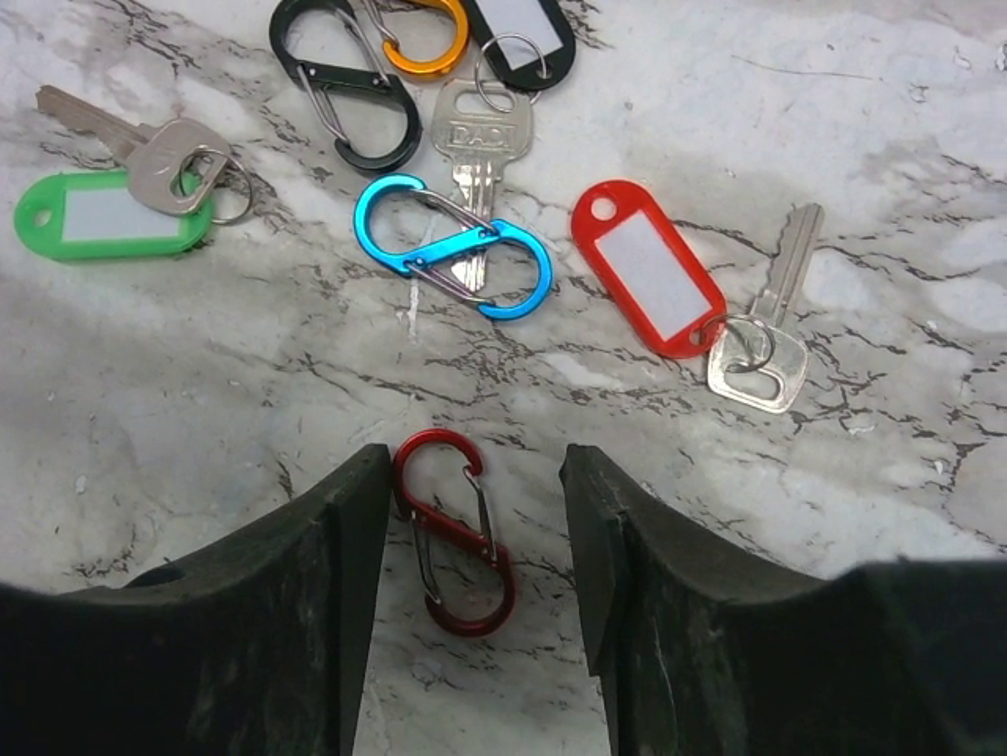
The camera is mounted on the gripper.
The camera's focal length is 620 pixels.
(1) Tell me the x, y and z of the blue carabiner as seen from the camera, in inches, with x right, y down, z forward.
Solution: -0.2, -1.4, 5.8
